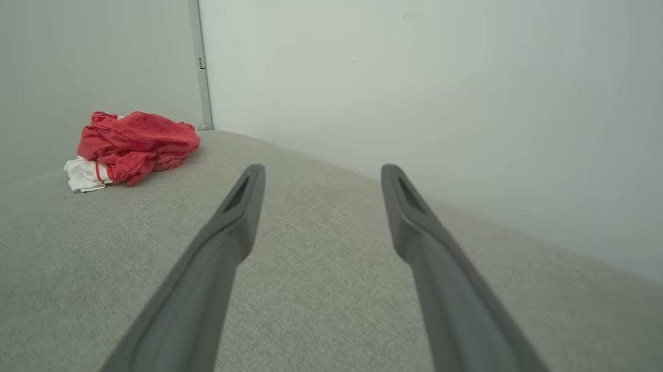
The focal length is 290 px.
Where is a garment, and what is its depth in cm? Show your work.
Location: (140, 143)
Opposite edges: (129, 185), (146, 113)
Span in the image = sqrt((146 - 129)^2 + (185 - 113)^2) = 74 px
Actual span ≈ 10.6 cm
Depth = focal length * actual span / span in the image = 290 * 10.6 / 74 = 41.5 cm
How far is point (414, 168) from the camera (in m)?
0.61
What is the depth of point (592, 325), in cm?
23.8
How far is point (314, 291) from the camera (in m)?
0.26
